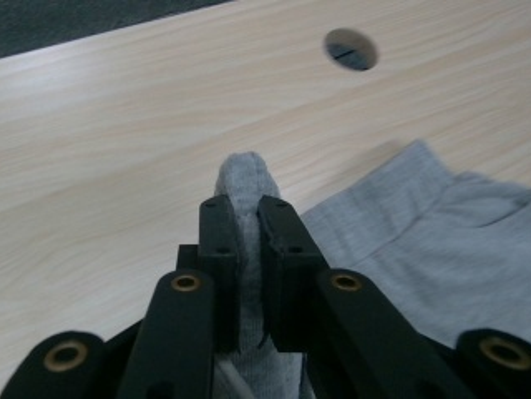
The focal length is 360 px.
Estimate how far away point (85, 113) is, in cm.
25.1
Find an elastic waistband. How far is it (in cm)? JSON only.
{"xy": [362, 218], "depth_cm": 24.6}
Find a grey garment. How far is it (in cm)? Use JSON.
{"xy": [455, 238], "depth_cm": 25.4}
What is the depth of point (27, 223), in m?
0.216
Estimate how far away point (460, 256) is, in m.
0.249
